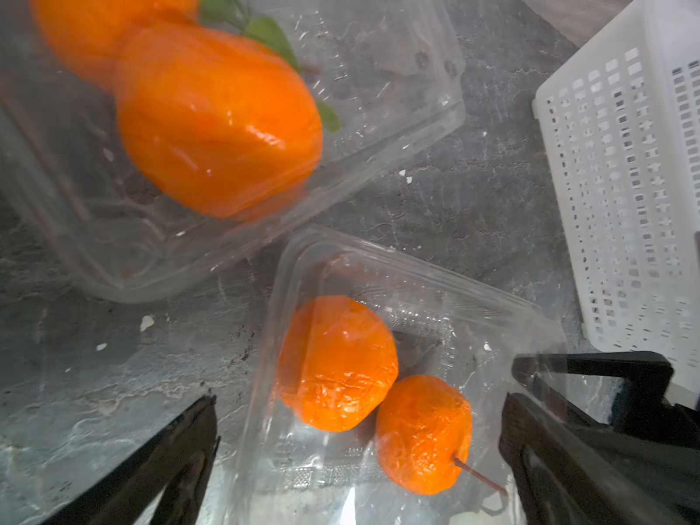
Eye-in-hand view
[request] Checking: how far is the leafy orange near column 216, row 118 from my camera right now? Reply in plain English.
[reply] Measured from the camera, the leafy orange near column 216, row 118 is 8.5 centimeters away.
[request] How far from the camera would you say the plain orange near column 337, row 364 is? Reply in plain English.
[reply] The distance from the camera to the plain orange near column 337, row 364 comes out to 13.3 centimeters.
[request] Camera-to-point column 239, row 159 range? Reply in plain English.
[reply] The photo places point column 239, row 159 at a depth of 9.2 centimeters.
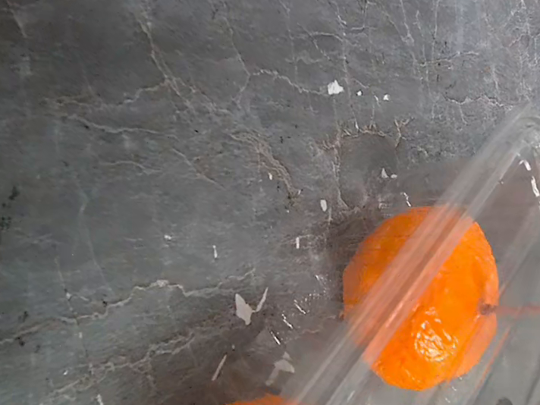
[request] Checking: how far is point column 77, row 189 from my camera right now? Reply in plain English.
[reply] Measured from the camera, point column 77, row 189 is 13.5 centimeters away.
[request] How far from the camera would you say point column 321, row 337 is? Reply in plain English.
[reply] The distance from the camera to point column 321, row 337 comes out to 17.7 centimeters.
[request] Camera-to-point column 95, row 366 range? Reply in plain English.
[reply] The photo places point column 95, row 366 at a depth of 13.9 centimeters.
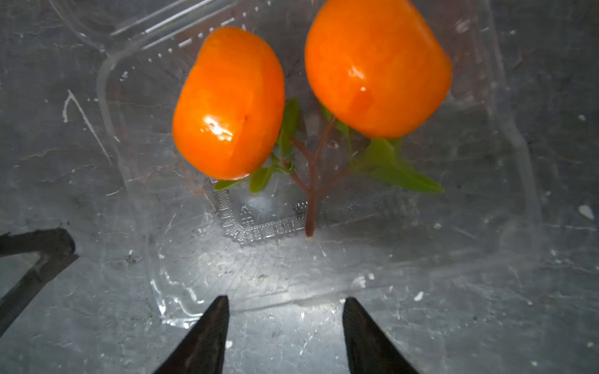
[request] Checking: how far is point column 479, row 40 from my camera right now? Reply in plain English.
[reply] Measured from the camera, point column 479, row 40 is 12.3 centimeters away.
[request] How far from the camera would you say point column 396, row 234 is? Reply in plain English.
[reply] The distance from the camera to point column 396, row 234 comes out to 13.8 centimeters.
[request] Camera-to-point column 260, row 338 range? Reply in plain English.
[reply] The photo places point column 260, row 338 at a depth of 15.8 centimeters.
